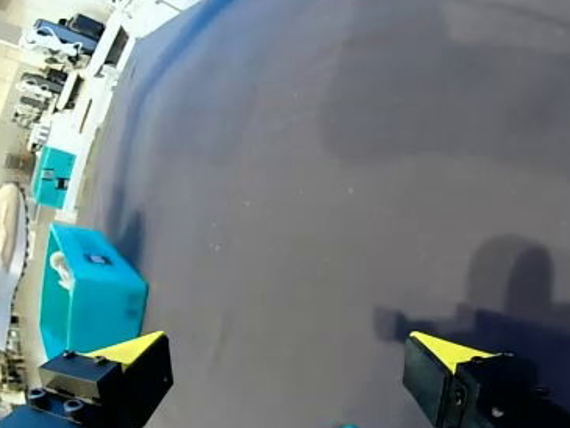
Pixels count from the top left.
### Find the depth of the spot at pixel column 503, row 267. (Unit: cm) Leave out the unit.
20.9

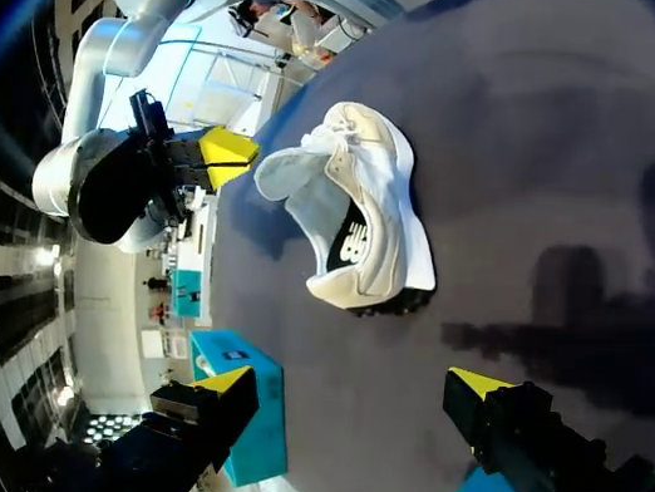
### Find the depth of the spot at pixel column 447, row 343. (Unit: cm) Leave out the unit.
23.2

